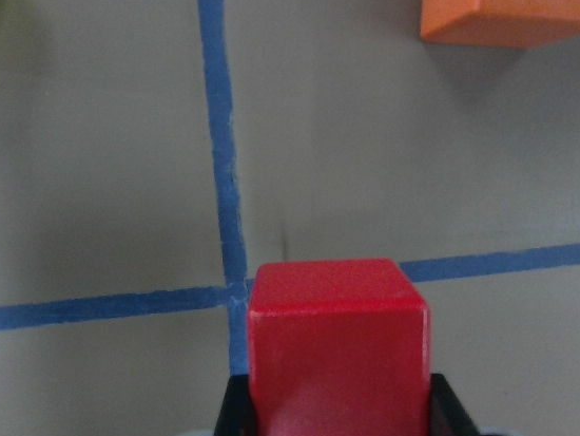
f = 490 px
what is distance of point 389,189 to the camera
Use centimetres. 19.2 centimetres.
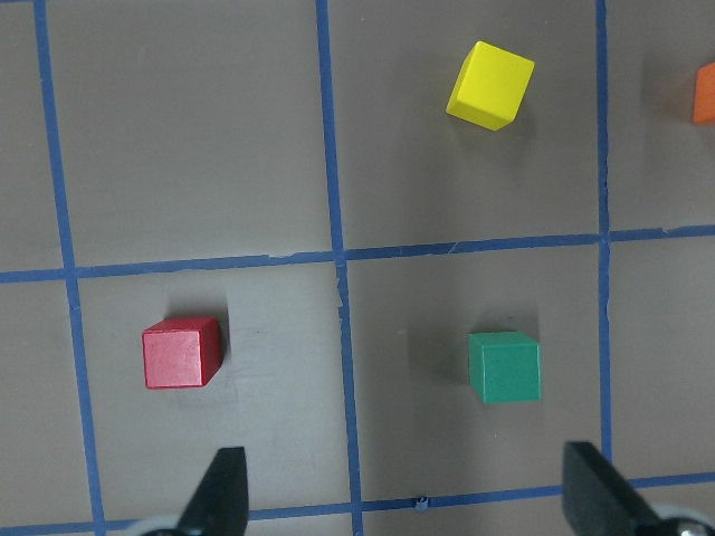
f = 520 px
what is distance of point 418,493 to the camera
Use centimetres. 49.1 centimetres.
